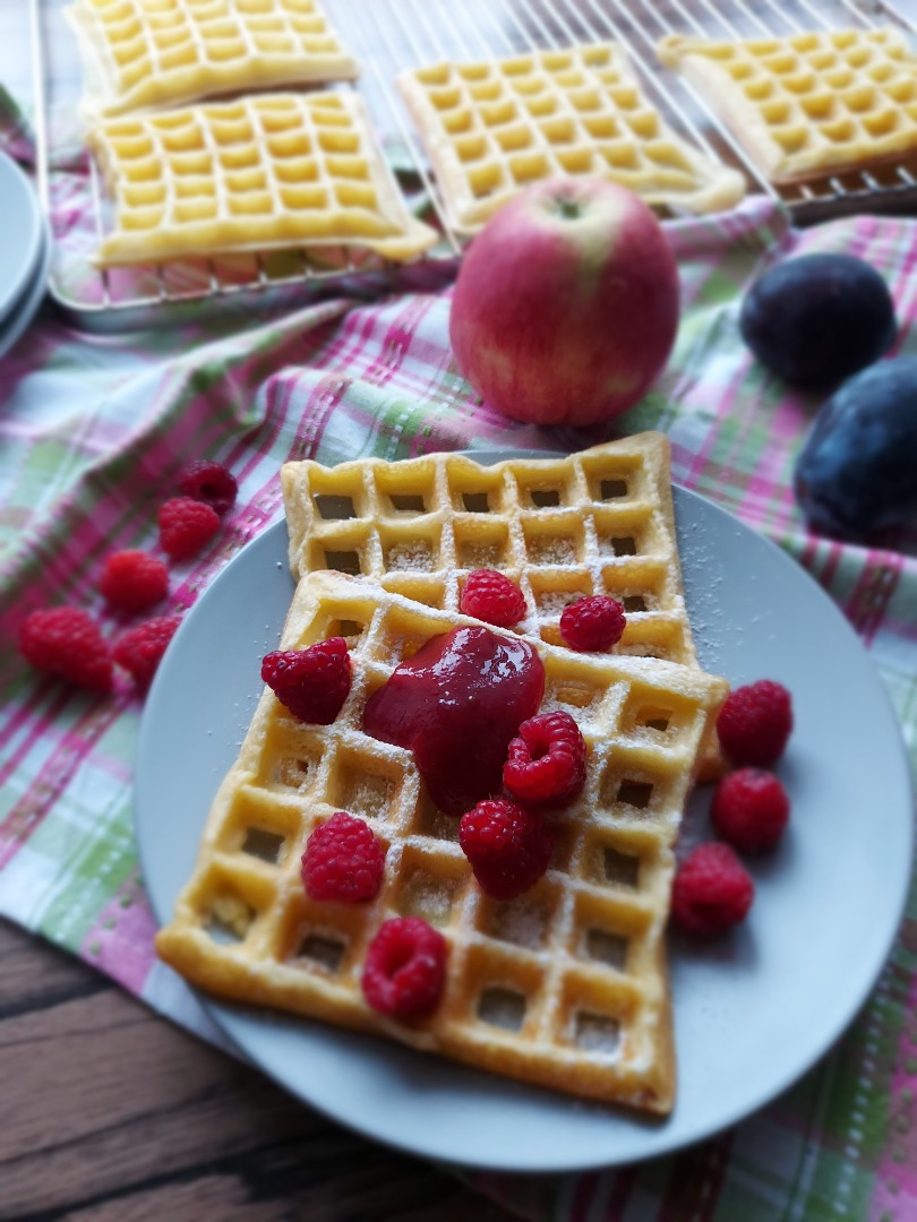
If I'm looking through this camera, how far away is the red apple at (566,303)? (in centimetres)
Approximately 43.6 cm
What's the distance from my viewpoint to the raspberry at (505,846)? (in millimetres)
Approximately 336 mm
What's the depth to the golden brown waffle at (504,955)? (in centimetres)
Approximately 33.7 cm
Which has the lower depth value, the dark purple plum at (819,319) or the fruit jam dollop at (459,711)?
The fruit jam dollop
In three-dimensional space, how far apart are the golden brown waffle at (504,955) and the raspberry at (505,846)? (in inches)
Approximately 1.0 in
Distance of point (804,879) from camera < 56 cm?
Yep
